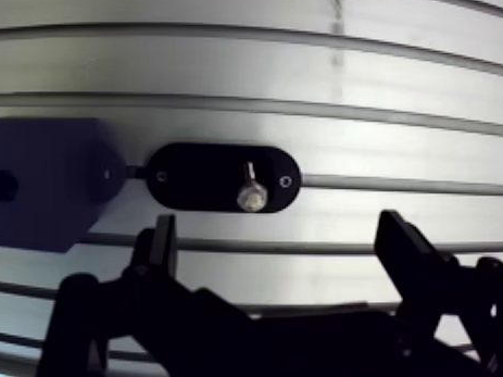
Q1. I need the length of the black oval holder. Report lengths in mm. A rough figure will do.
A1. 109

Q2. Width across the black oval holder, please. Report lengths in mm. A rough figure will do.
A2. 45

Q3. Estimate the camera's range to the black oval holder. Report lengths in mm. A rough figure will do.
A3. 276

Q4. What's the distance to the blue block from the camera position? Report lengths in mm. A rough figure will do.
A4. 220

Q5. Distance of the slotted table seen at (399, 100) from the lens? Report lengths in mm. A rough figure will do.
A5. 277

